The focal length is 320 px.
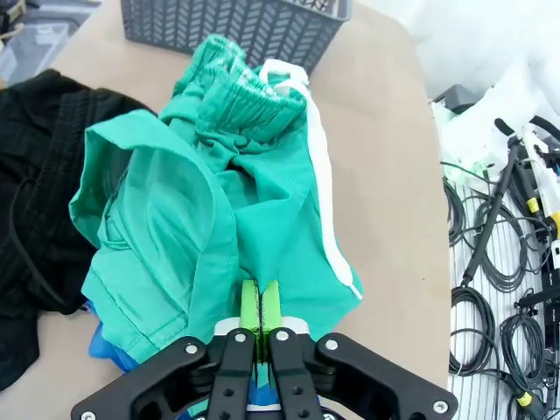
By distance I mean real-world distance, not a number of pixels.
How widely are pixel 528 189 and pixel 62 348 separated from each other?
1074mm

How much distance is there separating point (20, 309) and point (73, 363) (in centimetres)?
6.9

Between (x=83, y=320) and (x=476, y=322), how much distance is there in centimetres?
66.3

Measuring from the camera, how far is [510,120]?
1.712ft

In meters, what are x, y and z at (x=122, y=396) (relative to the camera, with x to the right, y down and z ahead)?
(-0.043, 0.051, 0.069)

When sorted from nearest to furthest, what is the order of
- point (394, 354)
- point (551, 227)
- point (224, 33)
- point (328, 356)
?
point (328, 356)
point (394, 354)
point (224, 33)
point (551, 227)

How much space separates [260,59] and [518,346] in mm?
796

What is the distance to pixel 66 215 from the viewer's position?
0.215 meters

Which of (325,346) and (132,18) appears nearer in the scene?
(325,346)

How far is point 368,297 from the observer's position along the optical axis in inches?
13.08

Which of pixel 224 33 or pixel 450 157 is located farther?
pixel 450 157

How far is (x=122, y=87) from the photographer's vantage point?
1.114 feet

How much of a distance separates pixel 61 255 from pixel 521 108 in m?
0.768

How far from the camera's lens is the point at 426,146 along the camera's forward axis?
1.499ft

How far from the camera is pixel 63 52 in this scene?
334 millimetres

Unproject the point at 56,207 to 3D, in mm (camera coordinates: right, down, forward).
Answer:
(-178, -3, 210)

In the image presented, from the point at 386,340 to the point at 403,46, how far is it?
561 mm

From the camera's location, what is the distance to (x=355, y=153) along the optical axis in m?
0.403

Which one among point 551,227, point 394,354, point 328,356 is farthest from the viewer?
point 551,227

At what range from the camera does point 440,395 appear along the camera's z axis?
2.67 inches

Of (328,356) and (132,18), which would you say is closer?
(328,356)

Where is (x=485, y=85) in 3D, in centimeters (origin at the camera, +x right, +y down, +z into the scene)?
(130.3, -79.8, 159.5)

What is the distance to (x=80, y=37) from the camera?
352mm
